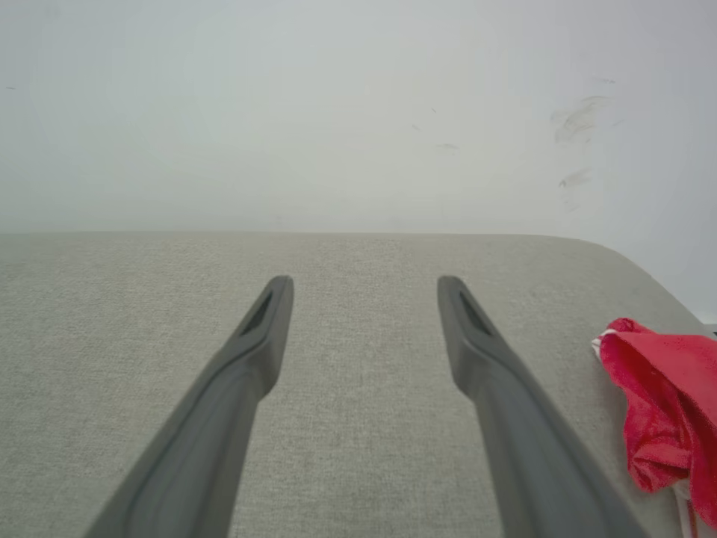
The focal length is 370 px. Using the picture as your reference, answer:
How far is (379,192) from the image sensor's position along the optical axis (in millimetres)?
585

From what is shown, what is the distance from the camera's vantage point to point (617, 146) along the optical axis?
53.0 centimetres

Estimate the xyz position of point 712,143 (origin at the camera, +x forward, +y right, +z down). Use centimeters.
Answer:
(51.6, 53.4, -19.0)

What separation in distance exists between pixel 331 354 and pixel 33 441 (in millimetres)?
186

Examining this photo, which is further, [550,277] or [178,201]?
[178,201]

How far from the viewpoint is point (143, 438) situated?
0.21 m

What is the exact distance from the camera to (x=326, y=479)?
0.639 feet

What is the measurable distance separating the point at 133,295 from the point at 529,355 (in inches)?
13.28

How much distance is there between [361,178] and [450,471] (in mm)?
456

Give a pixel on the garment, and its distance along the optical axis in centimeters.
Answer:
(700, 418), 17.5 centimeters

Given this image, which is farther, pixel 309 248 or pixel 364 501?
pixel 309 248

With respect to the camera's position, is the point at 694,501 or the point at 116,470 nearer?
the point at 694,501

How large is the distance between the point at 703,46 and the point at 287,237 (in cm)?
60.5

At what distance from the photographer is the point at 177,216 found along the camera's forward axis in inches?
24.28

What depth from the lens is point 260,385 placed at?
0.08 meters

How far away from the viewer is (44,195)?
0.61m

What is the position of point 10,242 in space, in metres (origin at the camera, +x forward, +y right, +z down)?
(0.441, -0.433, -0.033)

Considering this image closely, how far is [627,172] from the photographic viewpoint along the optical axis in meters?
0.55
